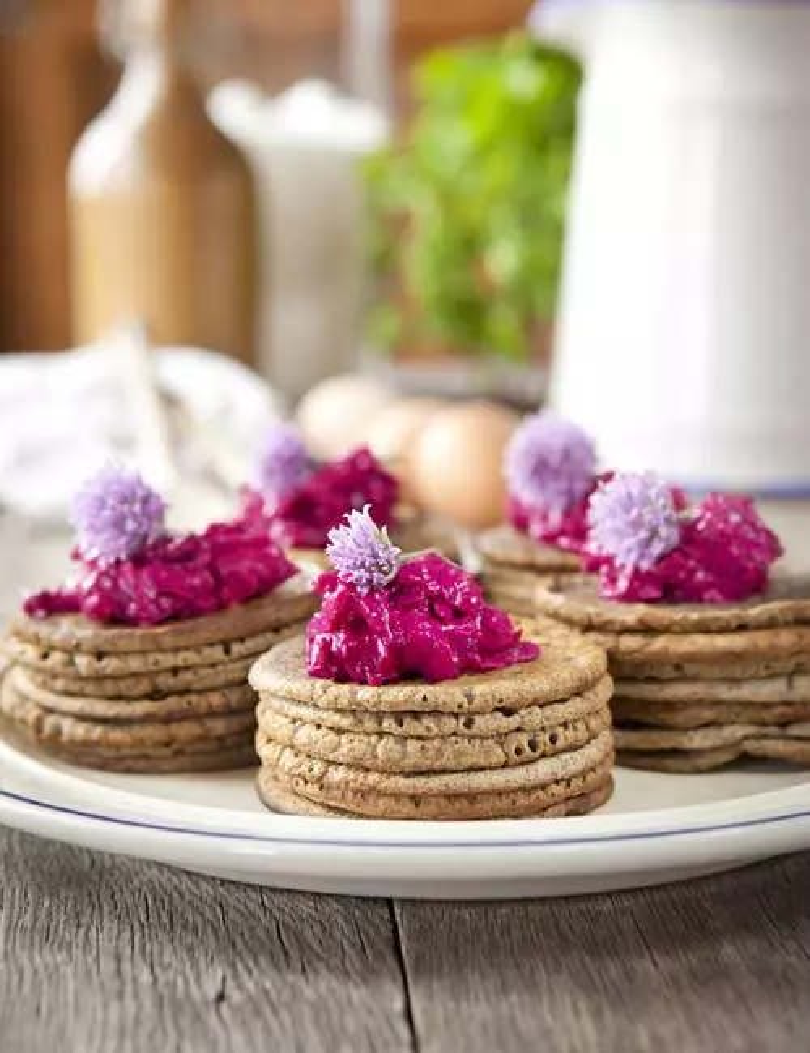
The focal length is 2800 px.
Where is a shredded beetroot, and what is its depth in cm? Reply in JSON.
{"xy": [174, 579], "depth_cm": 69.5}
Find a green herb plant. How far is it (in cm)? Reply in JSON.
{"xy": [475, 200], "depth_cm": 122.9}
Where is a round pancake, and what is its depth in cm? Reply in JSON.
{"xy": [444, 697], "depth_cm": 63.0}
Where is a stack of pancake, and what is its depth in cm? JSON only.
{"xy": [438, 739], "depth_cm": 63.1}
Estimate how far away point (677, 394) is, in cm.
97.4
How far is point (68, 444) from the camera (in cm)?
104.5
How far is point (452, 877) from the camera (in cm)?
60.2
